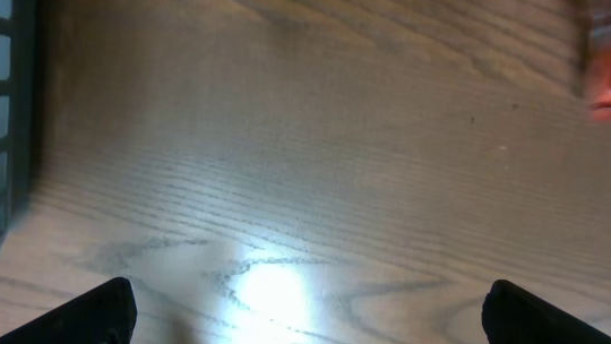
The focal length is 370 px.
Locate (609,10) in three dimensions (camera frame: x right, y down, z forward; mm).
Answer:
(250, -133, 298)

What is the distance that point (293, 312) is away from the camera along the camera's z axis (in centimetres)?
33.6

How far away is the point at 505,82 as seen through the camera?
304mm

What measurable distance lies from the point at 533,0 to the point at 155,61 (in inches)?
11.92

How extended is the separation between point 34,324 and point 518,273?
380 millimetres

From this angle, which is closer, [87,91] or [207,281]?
[87,91]

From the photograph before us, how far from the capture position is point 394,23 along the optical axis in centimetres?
28.7

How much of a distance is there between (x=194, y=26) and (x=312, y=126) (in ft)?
0.387

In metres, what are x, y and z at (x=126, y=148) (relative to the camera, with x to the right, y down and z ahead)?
(-0.143, -0.019, 0.293)

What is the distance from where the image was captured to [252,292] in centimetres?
32.9

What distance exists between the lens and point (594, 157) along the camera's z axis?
1.068 feet

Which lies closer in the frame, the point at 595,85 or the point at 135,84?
the point at 135,84

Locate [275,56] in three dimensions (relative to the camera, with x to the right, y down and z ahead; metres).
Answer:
(-0.023, -0.090, 0.285)

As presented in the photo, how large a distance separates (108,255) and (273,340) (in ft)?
0.541

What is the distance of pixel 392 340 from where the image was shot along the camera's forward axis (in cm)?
35.0

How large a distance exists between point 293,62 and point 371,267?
0.190 metres

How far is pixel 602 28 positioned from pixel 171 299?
43.4cm

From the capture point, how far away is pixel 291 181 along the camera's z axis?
0.309 m

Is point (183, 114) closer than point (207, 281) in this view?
Yes

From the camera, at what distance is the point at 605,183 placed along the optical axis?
0.332 meters

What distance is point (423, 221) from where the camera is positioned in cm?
32.6
